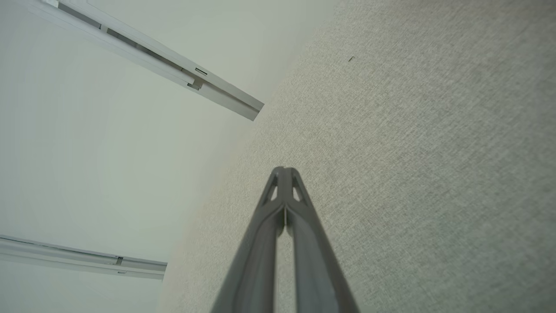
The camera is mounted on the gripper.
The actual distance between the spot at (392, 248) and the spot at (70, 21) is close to 30.7 in.
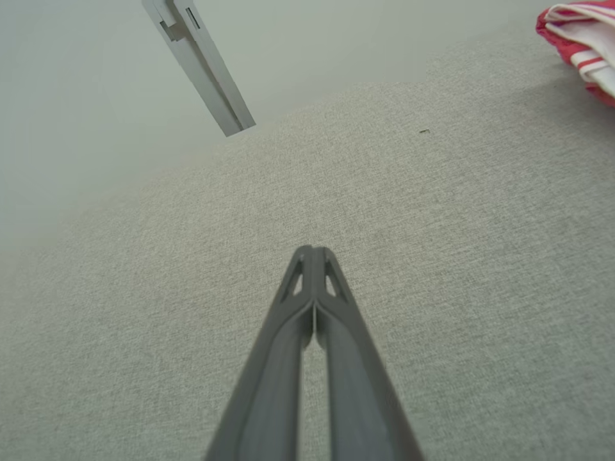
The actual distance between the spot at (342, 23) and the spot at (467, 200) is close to 22.1 in.
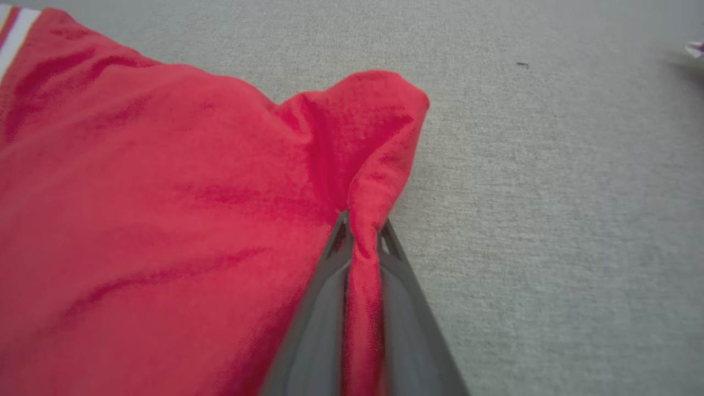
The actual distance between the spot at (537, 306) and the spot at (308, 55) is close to 7.1 in.
